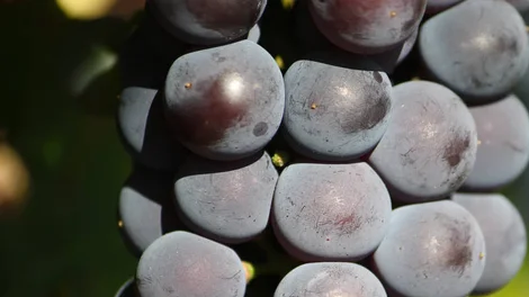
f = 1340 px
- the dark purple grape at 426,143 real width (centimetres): 1.5
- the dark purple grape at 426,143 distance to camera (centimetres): 16.6
